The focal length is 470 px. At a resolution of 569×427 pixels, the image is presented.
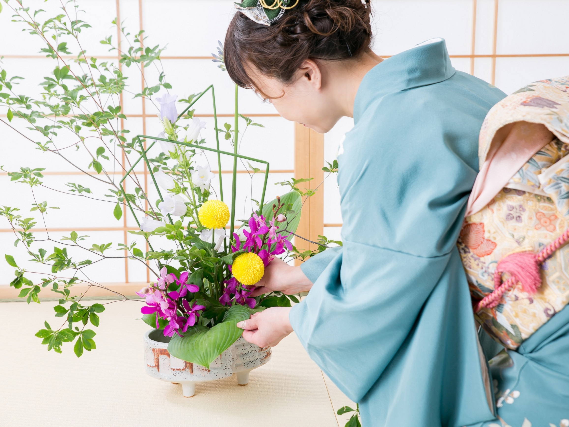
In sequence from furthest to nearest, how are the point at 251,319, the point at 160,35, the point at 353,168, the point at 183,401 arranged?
the point at 160,35 → the point at 183,401 → the point at 251,319 → the point at 353,168

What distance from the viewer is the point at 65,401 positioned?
1304 millimetres

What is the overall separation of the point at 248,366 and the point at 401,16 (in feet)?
6.67

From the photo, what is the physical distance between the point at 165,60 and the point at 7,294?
1.40 meters

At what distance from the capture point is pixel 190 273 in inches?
43.2

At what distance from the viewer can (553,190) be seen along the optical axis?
55 centimetres

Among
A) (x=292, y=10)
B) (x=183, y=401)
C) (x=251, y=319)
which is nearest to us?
(x=292, y=10)

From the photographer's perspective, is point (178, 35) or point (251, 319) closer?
point (251, 319)

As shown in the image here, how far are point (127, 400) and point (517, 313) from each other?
1.08 m

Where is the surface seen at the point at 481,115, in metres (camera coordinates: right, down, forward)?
(0.29, -0.14, 0.69)

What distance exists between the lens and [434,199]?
596 millimetres

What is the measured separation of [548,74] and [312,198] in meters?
1.46

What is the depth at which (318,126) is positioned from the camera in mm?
919

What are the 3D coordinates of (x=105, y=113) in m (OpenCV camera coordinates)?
(-0.44, -0.25, 1.17)

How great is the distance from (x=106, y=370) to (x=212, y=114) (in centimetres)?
146

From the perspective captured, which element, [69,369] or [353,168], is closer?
[353,168]

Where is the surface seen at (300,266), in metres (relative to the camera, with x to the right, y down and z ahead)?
(0.04, 0.12, 1.03)

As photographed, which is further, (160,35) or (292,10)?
(160,35)

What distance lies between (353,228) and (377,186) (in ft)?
0.23

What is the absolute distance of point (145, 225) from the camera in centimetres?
99

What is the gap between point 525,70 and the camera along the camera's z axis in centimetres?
254

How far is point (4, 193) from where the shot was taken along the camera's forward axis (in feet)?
8.08

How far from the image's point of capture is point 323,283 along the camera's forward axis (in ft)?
2.40
